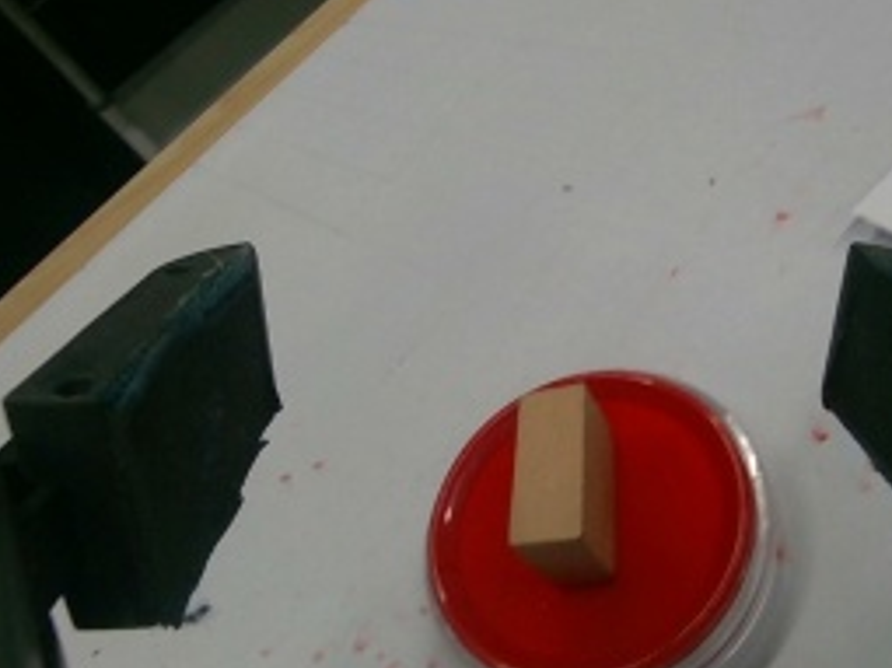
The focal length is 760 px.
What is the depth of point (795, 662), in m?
0.15
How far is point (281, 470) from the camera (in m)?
0.24
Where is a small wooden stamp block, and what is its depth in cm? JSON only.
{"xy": [564, 484], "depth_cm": 14.8}
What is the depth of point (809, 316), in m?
0.19
